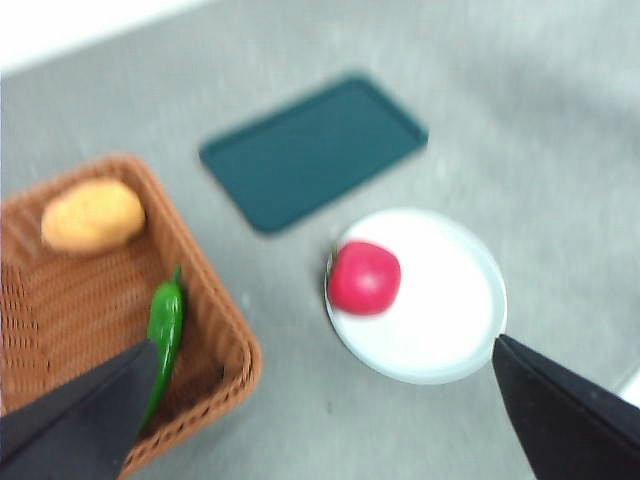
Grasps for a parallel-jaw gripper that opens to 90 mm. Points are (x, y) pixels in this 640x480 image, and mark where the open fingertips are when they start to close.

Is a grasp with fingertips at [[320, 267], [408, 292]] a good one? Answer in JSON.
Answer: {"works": true}

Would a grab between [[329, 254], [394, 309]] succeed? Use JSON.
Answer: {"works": true}

